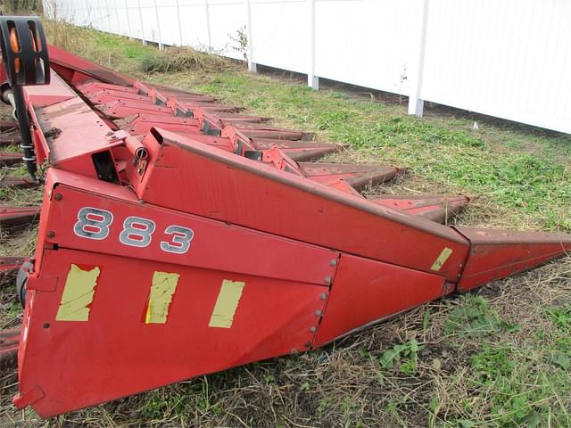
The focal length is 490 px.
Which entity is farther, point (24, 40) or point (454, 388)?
point (454, 388)

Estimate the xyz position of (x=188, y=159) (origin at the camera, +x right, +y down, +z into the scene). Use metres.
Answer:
(-0.30, -0.17, 1.53)

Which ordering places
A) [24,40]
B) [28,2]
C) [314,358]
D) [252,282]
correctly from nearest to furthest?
[24,40] < [252,282] < [314,358] < [28,2]

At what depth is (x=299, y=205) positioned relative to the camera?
1.73 meters

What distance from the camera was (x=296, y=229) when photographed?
1.75m

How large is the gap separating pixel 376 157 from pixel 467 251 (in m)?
2.24

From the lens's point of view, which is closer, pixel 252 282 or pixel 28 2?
pixel 252 282

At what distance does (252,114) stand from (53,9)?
5.23 meters

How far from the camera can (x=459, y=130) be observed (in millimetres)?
5324

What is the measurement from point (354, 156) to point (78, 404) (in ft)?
10.7

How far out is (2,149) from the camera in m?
4.86

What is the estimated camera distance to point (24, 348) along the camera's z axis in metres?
1.49

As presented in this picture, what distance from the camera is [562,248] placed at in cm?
257

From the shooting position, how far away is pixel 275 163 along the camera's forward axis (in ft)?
9.14

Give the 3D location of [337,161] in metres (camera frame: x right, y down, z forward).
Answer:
(0.44, -0.44, 4.15)

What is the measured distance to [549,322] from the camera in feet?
7.18

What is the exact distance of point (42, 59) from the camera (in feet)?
4.87

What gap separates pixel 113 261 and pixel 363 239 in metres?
0.92

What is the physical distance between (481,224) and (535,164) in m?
1.35

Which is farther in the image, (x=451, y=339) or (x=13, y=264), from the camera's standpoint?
(x=13, y=264)

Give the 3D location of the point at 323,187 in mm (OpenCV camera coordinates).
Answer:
(144, -100, 1861)

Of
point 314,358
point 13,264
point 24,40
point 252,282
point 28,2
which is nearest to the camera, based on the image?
point 24,40

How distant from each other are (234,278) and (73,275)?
1.70 feet
